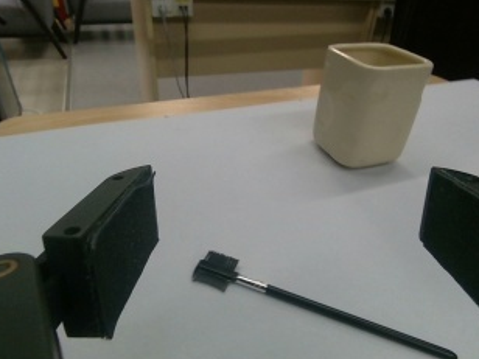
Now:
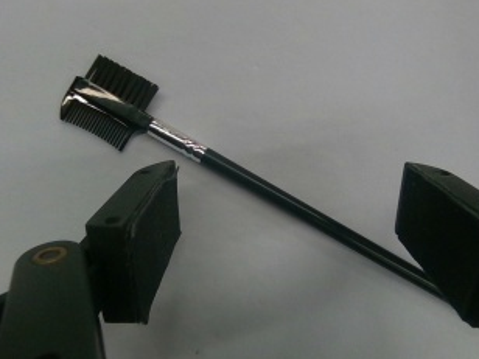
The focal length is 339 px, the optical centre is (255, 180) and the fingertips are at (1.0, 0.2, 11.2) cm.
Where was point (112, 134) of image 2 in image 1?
[219, 284]
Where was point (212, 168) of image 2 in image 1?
[272, 295]
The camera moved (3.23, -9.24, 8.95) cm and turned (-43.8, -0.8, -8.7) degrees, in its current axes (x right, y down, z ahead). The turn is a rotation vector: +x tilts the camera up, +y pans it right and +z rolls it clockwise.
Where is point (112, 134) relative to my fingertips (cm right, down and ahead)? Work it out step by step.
Match in image 1: (219, 284)
Lens distortion: small
Corrected for the turn = (219, 284) rotated by (43.8, 0.8, 8.7) degrees = (227, 3)
Parallax in y = 3 − 134 = -131 px
Pixels from centre = 3 − 180 = -177 px
Depth = (focal length × move down − pixels from centre × move ahead) ÷ parallax = (339 × (-9.24) − (-177) × 8.95) ÷ (-131) = (-3132.36 − (-1584.15)) ÷ (-131) = -1548.21 ÷ (-131) = 11.8 cm
Right of the camera = (x − centre x) × depth ÷ focal length = (112 − 255) × 11.8 ÷ 339 = -5.0 cm
Down from the camera = (y − centre y) × depth ÷ focal length = (134 − 180) × 11.8 ÷ 339 = -1.6 cm
From the fingertips = (right, down, depth) − fingertips = (-5.0, -1.6, 11.8) − (1.0, 0.2, 11.2) = (-6.0, -1.8, 0.6) cm
Is that point where the fingertips would close? no
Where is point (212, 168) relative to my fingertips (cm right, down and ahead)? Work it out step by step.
Match in image 1: (272, 295)
Lens distortion: small
Corrected for the turn = (272, 295) rotated by (43.8, 0.8, 8.7) degrees = (281, 24)
Parallax in y = 24 − 168 = -144 px
Pixels from centre = 24 − 180 = -156 px
Depth = (focal length × move down − pixels from centre × move ahead) ÷ parallax = (339 × (-9.24) − (-156) × 8.95) ÷ (-144) = (-3132.36 − (-1396.2)) ÷ (-144) = -1736.16 ÷ (-144) = 12.1 cm
Right of the camera = (x − centre x) × depth ÷ focal length = (212 − 255) × 12.1 ÷ 339 = -1.5 cm
Down from the camera = (y − centre y) × depth ÷ focal length = (168 − 180) × 12.1 ÷ 339 = -0.4 cm
From the fingertips = (right, down, depth) − fingertips = (-1.5, -0.4, 12.1) − (1.0, 0.2, 11.2) = (-2.5, -0.6, 0.9) cm
Is that point where the fingertips would close? maybe
